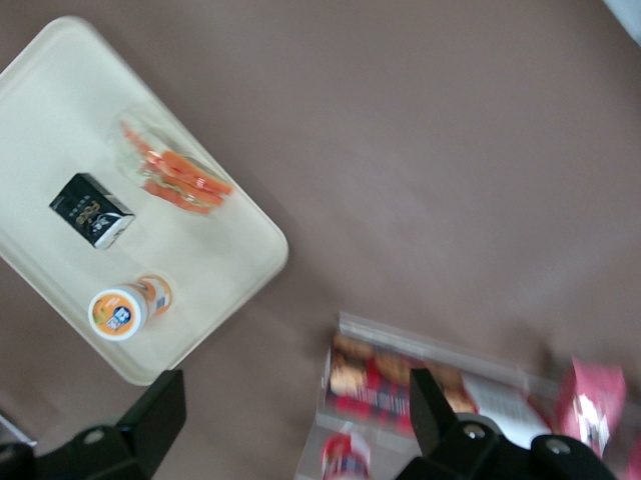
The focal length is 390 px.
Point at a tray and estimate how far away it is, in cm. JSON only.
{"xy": [60, 95], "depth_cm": 44.7}
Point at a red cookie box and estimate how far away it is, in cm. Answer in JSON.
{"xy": [386, 384], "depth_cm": 36.3}
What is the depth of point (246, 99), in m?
0.447
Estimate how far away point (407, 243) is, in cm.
46.1
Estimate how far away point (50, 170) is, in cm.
45.5
